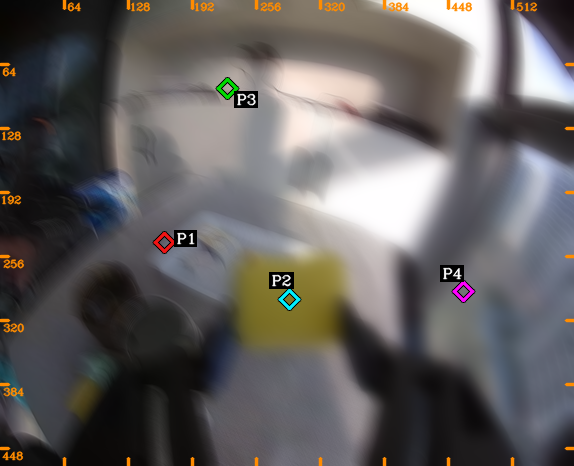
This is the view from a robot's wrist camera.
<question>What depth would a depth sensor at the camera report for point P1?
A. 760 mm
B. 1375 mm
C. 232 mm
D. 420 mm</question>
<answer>D</answer>
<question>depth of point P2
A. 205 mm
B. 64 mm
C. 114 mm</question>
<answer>C</answer>
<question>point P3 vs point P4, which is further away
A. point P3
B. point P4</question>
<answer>A</answer>
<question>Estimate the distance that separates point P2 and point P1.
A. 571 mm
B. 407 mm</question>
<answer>B</answer>
